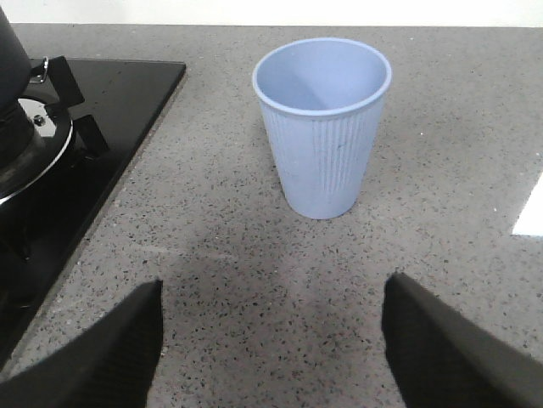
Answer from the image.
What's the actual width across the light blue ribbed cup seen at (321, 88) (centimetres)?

6.9 centimetres wide.

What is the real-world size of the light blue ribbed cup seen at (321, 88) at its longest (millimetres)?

Best guess, 113 millimetres.

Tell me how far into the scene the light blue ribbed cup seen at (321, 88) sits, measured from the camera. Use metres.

Somewhere near 0.292 metres.

